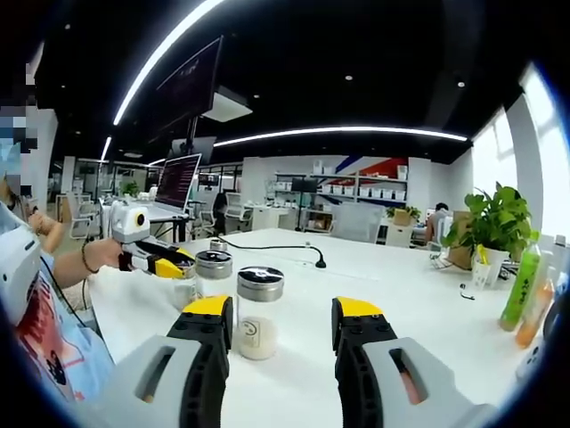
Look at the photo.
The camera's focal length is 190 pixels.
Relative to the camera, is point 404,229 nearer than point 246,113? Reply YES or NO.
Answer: YES.
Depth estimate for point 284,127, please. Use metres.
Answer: 4.12 m.
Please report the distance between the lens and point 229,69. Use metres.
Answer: 1.99 m.
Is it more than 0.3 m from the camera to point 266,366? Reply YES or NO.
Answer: NO.
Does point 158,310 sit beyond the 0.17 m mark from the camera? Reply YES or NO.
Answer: YES.
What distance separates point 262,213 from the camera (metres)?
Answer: 3.66 m.
